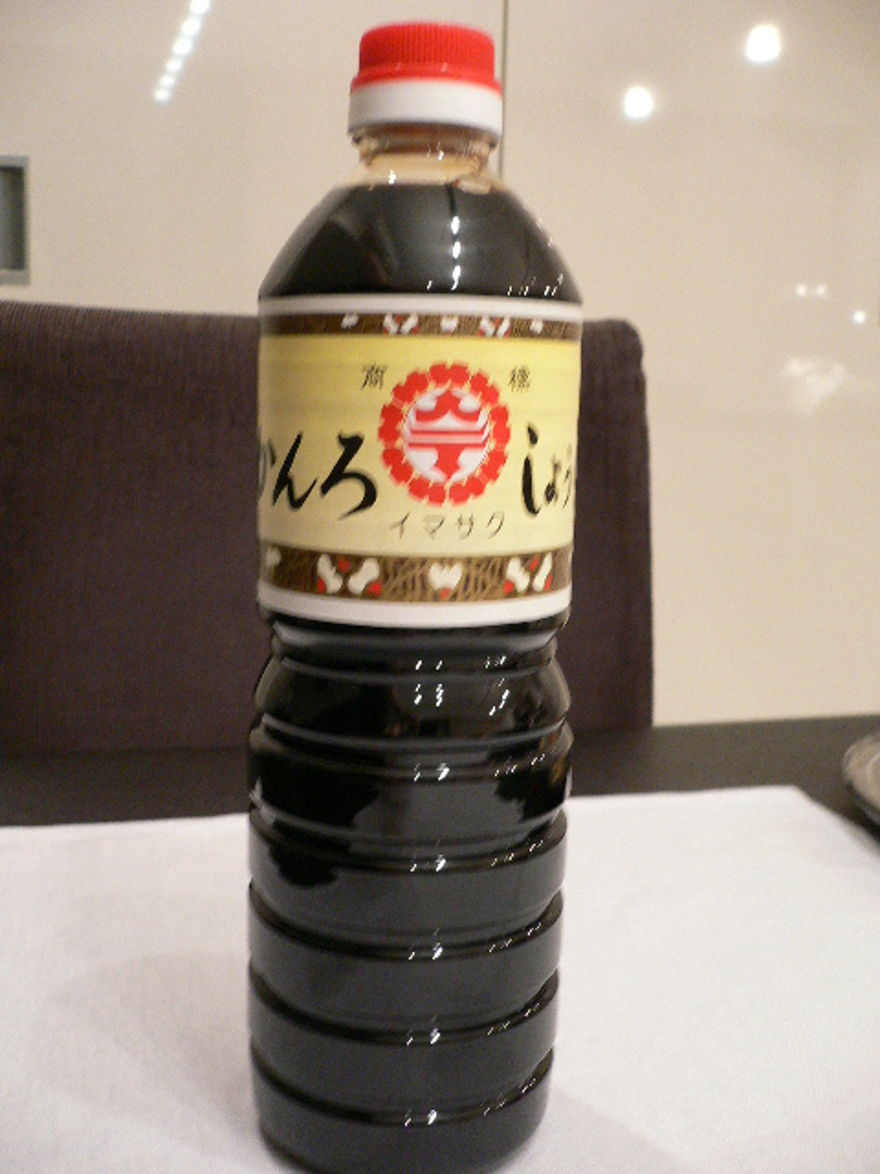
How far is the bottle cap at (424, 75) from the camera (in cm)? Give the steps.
Endpoints: (350, 91), (501, 91)
Physical size ≈ 3.5 cm
Size in the image = 501 − 350 = 151 px
Focal length ≈ 1190 px
Distance = focal length × physical size / size in the image = 1190 × 3.5 / 151 = 27.6 cm
